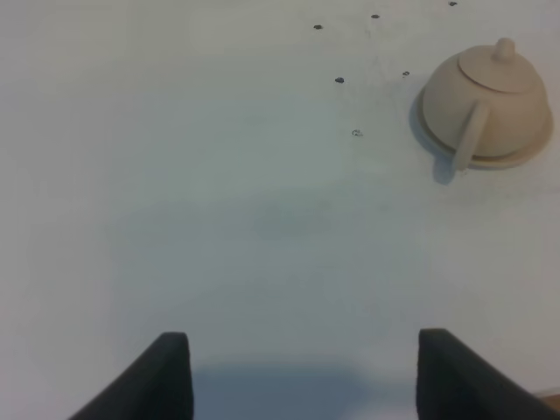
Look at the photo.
(1) I want the depth gap: how far behind the brown teapot at (482, 98) is the spot at pixel (279, 119)?
Solution: Around 6.6 centimetres.
(2) I want the depth gap: how far behind the spot at pixel (435, 287) is the spot at pixel (94, 14)?
Solution: Around 15.5 centimetres.
(3) I want the depth gap: how far behind the spot at pixel (277, 341) is the spot at pixel (418, 204)?
Solution: Around 6.2 centimetres.
(4) Please tell me the depth of the spot at pixel (520, 335) as seen from the camera.
Solution: Around 32.5 centimetres.
(5) Camera-to-spot at pixel (456, 245) range?
Solution: Around 36.1 centimetres.
